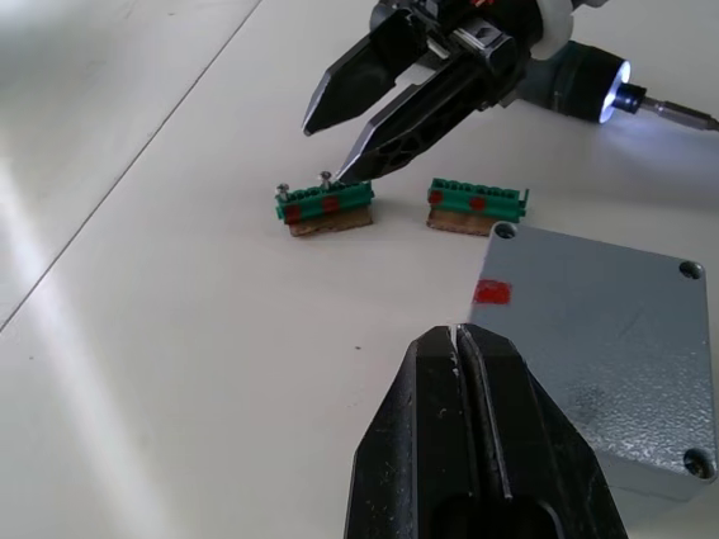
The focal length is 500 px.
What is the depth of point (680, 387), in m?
0.143
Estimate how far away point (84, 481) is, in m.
0.186
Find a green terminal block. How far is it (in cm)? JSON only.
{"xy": [500, 203], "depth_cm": 25.0}
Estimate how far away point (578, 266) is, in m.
0.171
